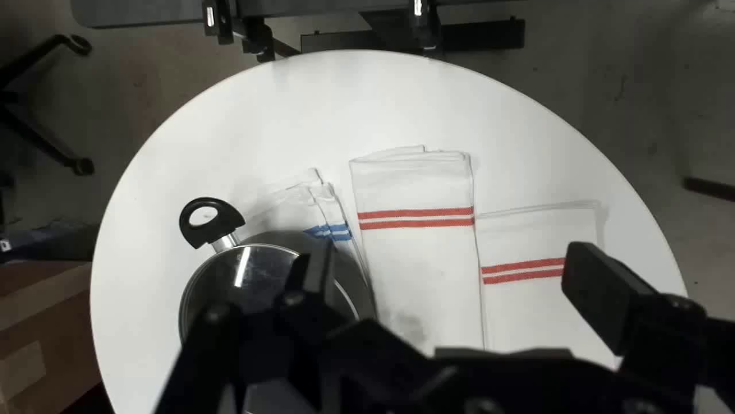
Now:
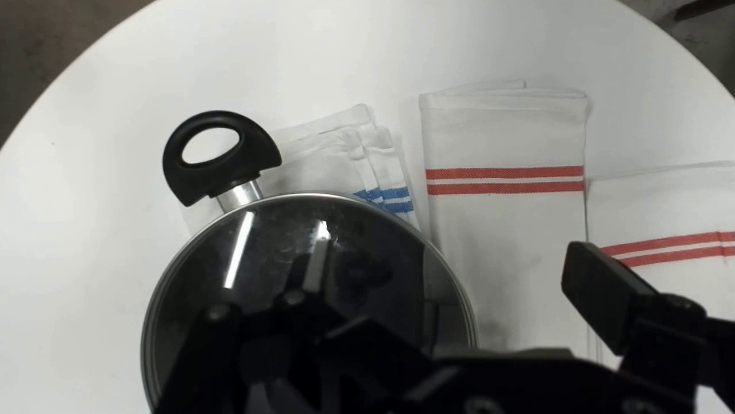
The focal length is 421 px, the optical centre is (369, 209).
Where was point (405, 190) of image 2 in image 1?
[345, 225]
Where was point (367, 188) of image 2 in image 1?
[320, 224]
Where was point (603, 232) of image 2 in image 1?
[490, 255]
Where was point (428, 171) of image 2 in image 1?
[358, 213]
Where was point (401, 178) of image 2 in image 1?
[341, 218]
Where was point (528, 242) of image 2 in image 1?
[433, 261]
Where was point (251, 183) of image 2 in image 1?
[229, 235]
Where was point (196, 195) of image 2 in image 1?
[200, 242]
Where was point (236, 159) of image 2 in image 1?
[217, 225]
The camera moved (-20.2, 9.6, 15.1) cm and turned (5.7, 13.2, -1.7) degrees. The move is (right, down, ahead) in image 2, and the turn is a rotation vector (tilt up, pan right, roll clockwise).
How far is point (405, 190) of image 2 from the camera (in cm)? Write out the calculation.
Same point in image 1: (345, 225)
Lens distortion: small
Without the rotation = (345, 225) rotated by (-5.7, -13.2, 1.7) degrees = (243, 267)
Disparity in x = 243 - 405 = -162 px
Pixels from centre = 243 - 369 = -126 px
Depth = (focal length * move right - pixels from centre * move ahead) / disparity = (421 * (-20.2) - (-126) * 15.1) / (-162) = (-8504.2 - (-1902.6)) / (-162) = -6601.6 / (-162) = 40.8 cm
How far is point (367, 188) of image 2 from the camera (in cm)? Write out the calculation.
Same point in image 1: (320, 224)
Lens distortion: small
Without the rotation = (320, 224) rotated by (-5.7, -13.2, 1.7) degrees = (215, 265)
Disparity in x = 215 - 367 = -152 px
Pixels from centre = 215 - 369 = -154 px
Depth = (focal length * move right - pixels from centre * move ahead) / disparity = (421 * (-20.2) - (-154) * 15.1) / (-152) = (-8504.2 - (-2325.4)) / (-152) = -6178.8 / (-152) = 40.6 cm
